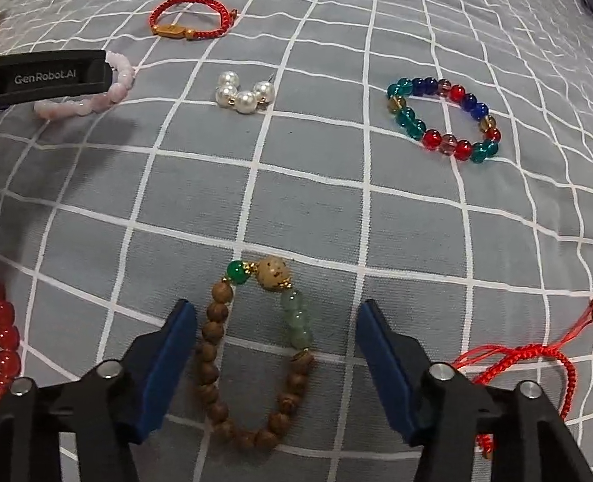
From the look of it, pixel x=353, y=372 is 114 millimetres from the camera.
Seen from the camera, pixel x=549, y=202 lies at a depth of 148 millimetres.
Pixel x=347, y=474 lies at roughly 99 millimetres from the camera.
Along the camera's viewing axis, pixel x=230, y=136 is 147 millimetres out.
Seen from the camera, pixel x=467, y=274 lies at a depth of 129 millimetres.
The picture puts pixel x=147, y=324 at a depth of 117 millimetres.
